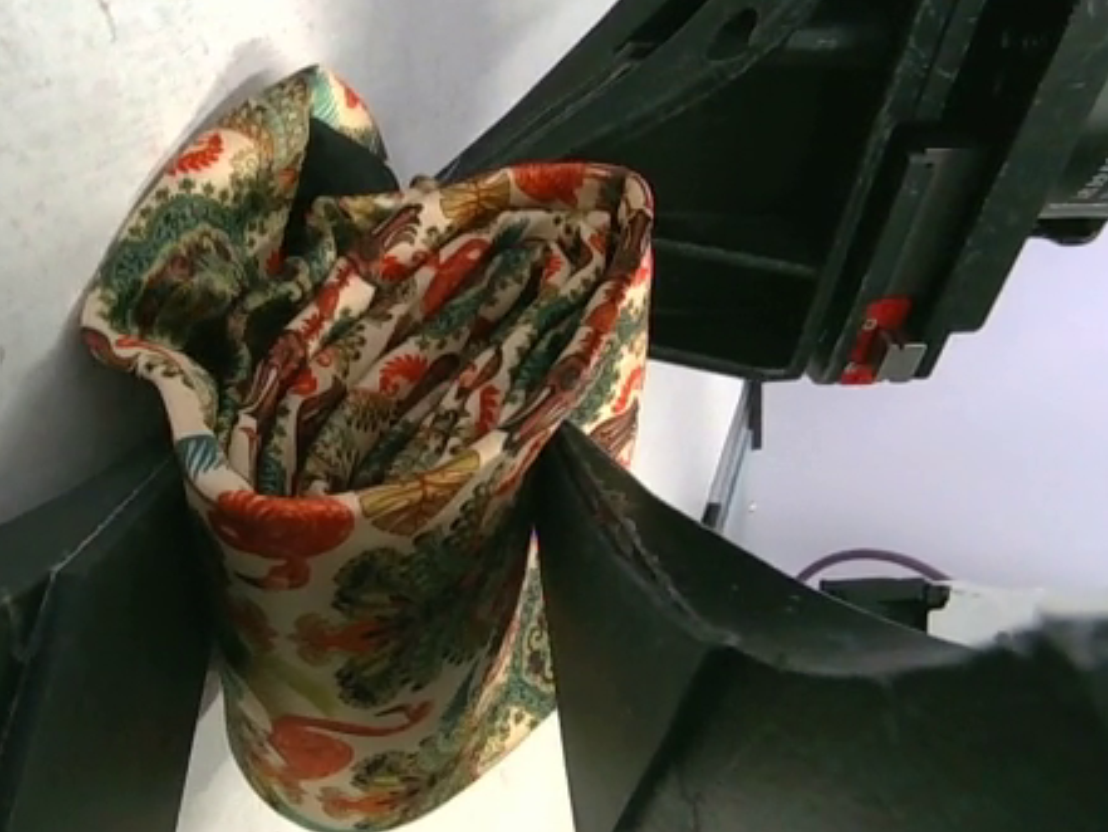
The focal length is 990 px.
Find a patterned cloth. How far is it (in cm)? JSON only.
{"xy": [365, 360], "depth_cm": 14.2}
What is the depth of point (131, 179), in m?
0.13
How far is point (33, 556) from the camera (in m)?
0.09
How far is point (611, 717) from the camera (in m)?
0.09
